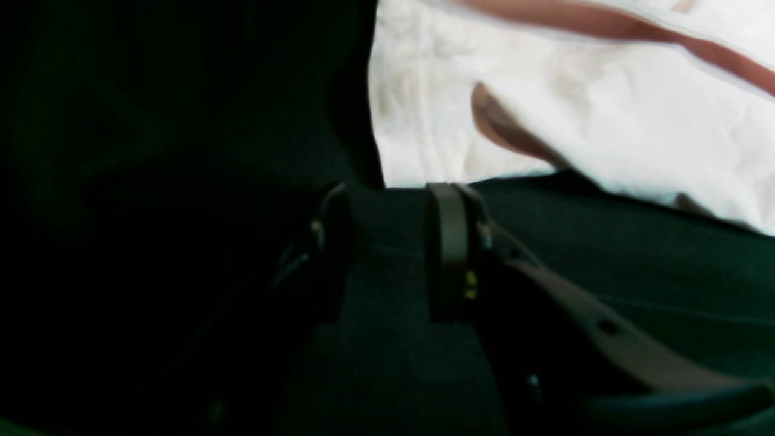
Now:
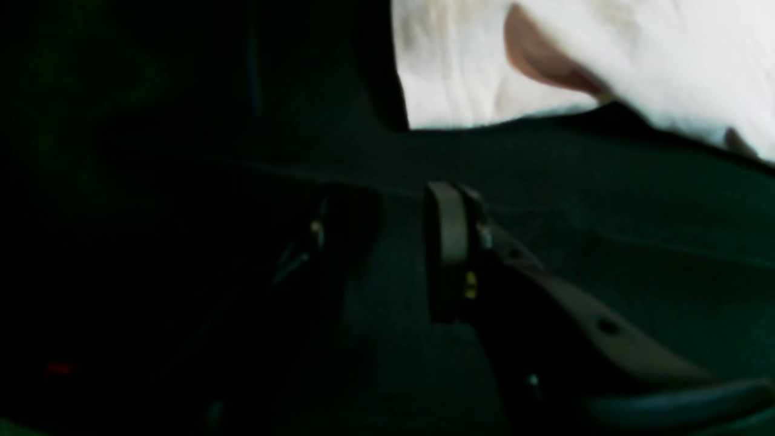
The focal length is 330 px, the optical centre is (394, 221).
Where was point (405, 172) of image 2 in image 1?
[381, 226]
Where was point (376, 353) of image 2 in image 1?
[348, 400]
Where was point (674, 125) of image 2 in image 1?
[624, 191]
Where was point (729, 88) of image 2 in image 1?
[676, 157]
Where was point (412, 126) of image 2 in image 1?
[387, 184]
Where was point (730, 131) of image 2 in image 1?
[681, 195]
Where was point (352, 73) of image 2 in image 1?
[334, 132]
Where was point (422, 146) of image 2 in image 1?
[397, 202]
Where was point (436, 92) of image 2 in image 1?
[410, 155]
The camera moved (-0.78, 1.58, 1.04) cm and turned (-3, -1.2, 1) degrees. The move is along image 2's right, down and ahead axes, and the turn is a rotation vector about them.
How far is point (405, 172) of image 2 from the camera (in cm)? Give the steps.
In image 1: (381, 226)
Lens distortion: small
With the camera's turn undone = (381, 226) rotated by (3, 1.2, -1) degrees = (388, 209)
Parallax in y = 209 − 172 = 37 px
Pixels from centre = 209 − 221 = -12 px
Depth = (focal length × move down − pixels from centre × move ahead) ÷ parallax = (330 × 1.58 − (-12) × 1.04) ÷ 37 = (521.4 − (-12.48)) ÷ 37 = 533.88 ÷ 37 = 14.4 cm
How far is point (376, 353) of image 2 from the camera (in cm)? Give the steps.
In image 1: (348, 400)
Lens distortion: small
With the camera's turn undone = (348, 400) rotated by (3, 1.2, -1) degrees = (359, 379)
Parallax in y = 379 − 353 = 26 px
Pixels from centre = 379 − 221 = 158 px
Depth = (focal length × move down − pixels from centre × move ahead) ÷ parallax = (330 × 1.58 − 158 × 1.04) ÷ 26 = (521.4 − 164.32) ÷ 26 = 357.08 ÷ 26 = 13.7 cm
